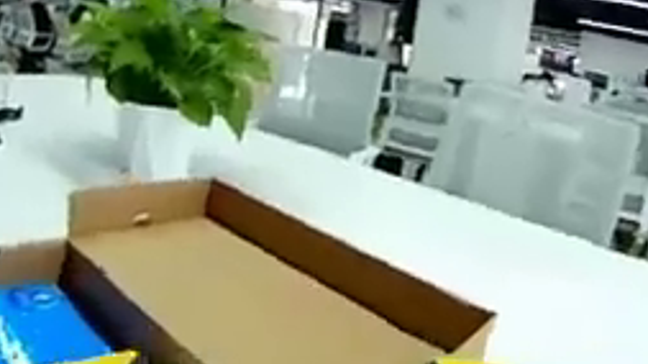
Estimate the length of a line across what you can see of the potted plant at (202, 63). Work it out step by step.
Real size ≈ 26.3 cm
Edges: (116, 101), (257, 39)
Apparent size = √((257 − 116)² + (101 − 39)²) = 154 px
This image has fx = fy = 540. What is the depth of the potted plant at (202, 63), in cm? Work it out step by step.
Distance = focal length × real size / apparent size = 540 × 26.3 / 154 = 92.2 cm
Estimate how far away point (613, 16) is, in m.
4.745
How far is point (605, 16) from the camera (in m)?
4.790
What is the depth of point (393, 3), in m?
5.270
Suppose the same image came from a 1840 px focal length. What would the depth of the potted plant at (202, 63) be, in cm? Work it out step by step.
Distance = focal length × real size / apparent size = 1840 × 26.3 / 154 = 314.2 cm
